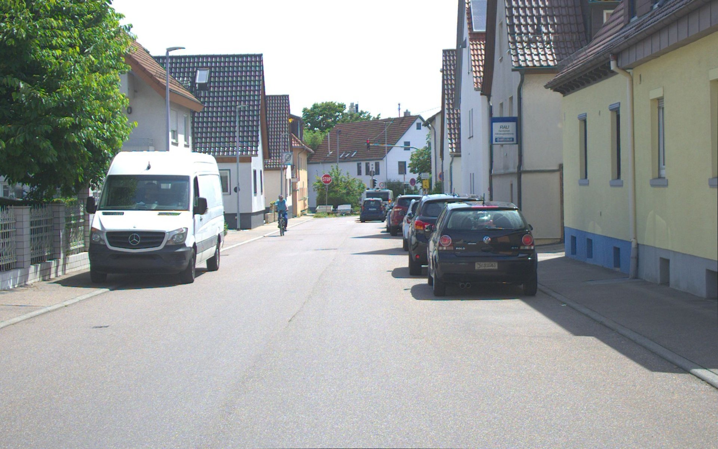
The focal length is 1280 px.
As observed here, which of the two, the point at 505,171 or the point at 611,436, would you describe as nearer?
the point at 611,436

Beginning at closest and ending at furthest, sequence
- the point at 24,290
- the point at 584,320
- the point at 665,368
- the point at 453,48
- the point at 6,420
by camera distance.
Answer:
the point at 6,420 < the point at 665,368 < the point at 584,320 < the point at 24,290 < the point at 453,48

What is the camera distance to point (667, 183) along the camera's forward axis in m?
19.7

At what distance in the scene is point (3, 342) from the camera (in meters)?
14.7

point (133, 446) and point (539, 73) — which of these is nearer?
point (133, 446)

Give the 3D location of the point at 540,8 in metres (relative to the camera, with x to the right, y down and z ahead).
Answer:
(5.41, -6.17, 37.60)

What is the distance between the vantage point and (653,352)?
1253cm

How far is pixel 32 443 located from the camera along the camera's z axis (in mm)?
8271

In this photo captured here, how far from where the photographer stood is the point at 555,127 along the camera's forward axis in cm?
3632

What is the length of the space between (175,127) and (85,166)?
78.9 ft

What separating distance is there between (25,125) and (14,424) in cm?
1428

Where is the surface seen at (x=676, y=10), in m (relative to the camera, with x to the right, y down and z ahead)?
(4.86, -3.16, 19.47)

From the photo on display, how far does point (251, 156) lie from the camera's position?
2681 inches

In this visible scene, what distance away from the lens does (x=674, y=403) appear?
31.6ft

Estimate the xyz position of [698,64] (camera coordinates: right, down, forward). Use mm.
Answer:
(4706, -2124, 17633)

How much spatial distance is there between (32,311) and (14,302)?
120cm

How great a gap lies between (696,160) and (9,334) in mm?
9500

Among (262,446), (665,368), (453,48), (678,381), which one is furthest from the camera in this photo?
(453,48)

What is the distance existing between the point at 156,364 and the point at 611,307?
279 inches

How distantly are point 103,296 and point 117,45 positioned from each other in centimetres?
652

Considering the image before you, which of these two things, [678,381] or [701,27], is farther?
[701,27]

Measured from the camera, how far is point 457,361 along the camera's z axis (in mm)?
11984

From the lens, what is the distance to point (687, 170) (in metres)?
18.4
